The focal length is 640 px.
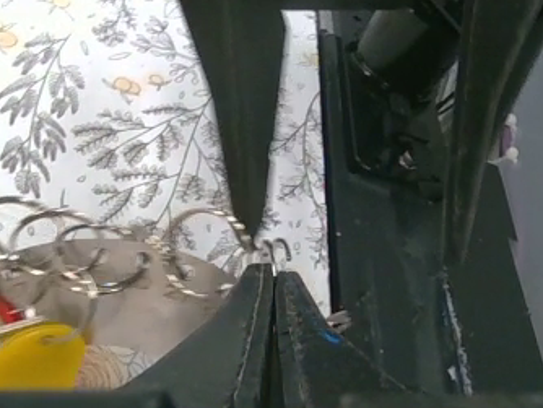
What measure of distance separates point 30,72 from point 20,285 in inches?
7.05

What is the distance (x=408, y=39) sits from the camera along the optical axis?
0.386m

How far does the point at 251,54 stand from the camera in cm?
15.6

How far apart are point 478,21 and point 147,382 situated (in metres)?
0.096

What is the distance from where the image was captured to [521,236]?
391 mm

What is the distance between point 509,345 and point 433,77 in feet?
0.568

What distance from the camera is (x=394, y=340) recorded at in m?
0.301

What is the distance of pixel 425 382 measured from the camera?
0.964ft

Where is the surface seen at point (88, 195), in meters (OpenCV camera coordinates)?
(-0.079, -0.004, 0.279)

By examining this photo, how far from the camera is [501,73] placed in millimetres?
132

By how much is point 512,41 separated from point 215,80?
0.066m

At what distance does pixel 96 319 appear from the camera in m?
0.161

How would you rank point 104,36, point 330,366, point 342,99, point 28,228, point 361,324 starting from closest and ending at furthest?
point 330,366 < point 28,228 < point 361,324 < point 104,36 < point 342,99

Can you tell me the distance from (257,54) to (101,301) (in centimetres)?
7.3

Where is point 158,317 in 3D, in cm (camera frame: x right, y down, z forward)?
(-2.9, 2.9, 16.3)

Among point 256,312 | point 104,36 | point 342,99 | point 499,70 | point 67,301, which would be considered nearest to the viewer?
point 256,312

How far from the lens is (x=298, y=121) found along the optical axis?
369 mm

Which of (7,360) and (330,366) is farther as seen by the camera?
(7,360)

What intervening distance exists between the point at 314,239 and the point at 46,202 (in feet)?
0.417

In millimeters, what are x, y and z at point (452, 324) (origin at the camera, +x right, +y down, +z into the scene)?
(91, 61, 320)

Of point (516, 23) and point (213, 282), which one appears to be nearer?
point (516, 23)

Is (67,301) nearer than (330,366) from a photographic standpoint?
No

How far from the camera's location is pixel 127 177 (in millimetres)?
293
